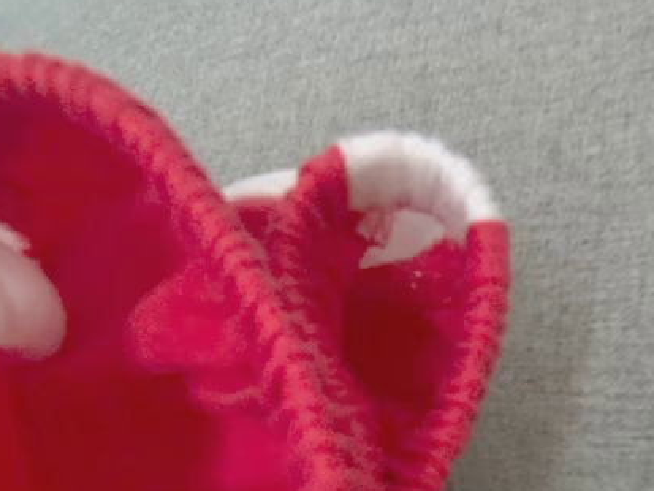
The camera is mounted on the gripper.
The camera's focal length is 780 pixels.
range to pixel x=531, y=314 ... 0.119 meters
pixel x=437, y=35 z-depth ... 0.167 meters
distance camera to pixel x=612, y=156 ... 0.126 meters
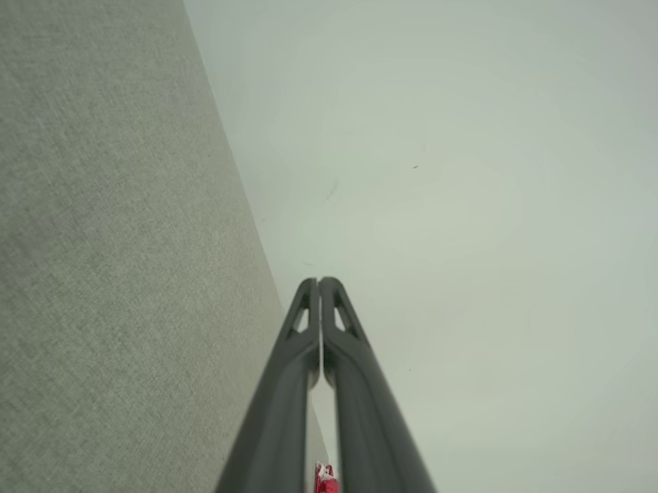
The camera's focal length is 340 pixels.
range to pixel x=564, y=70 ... 0.510 meters
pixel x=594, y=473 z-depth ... 0.954 meters
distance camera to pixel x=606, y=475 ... 0.947 meters
